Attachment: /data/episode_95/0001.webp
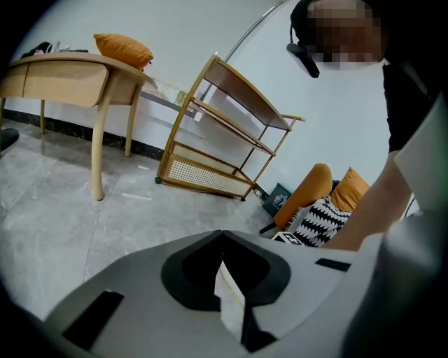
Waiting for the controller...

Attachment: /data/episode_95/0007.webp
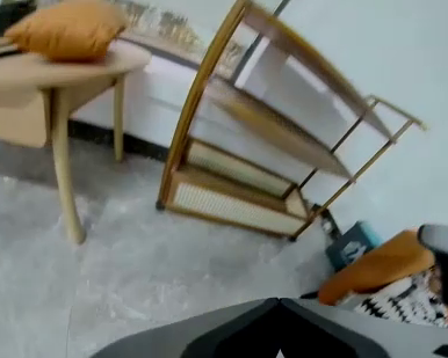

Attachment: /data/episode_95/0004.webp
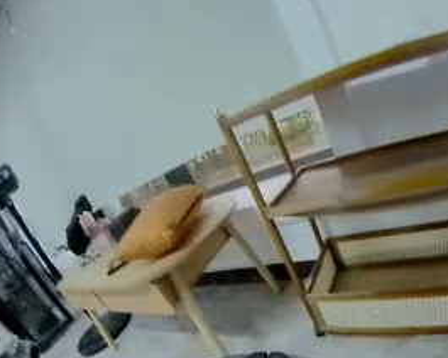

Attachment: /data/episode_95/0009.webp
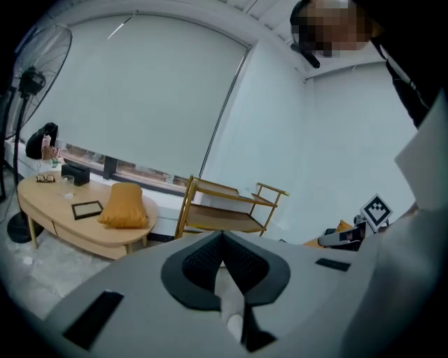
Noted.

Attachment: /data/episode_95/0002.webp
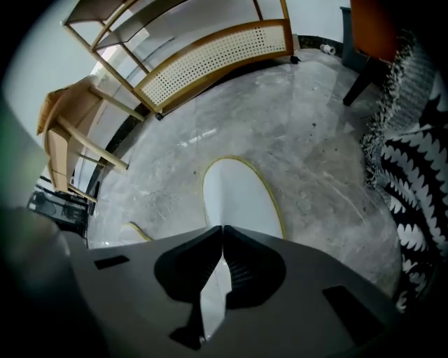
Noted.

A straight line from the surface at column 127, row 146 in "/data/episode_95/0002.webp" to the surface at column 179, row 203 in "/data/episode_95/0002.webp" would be 731 mm long.
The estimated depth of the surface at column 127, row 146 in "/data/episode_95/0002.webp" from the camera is 570 mm.
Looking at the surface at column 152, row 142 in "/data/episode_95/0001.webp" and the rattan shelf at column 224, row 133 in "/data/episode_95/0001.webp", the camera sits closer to the surface at column 152, row 142 in "/data/episode_95/0001.webp".
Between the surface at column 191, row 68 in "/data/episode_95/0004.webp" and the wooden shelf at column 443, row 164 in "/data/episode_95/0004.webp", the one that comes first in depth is the wooden shelf at column 443, row 164 in "/data/episode_95/0004.webp".
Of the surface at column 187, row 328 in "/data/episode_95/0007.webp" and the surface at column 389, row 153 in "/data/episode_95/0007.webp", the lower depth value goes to the surface at column 187, row 328 in "/data/episode_95/0007.webp".
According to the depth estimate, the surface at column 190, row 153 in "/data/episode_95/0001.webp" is 780 mm from the camera.
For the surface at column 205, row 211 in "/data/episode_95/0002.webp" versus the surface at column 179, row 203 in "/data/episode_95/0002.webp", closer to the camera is the surface at column 205, row 211 in "/data/episode_95/0002.webp".
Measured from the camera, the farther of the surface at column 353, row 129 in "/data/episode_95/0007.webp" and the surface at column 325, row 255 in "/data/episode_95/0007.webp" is the surface at column 325, row 255 in "/data/episode_95/0007.webp".
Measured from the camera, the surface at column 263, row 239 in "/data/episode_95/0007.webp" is 770 mm away.
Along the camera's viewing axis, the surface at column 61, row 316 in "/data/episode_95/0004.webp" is 1760 mm out.
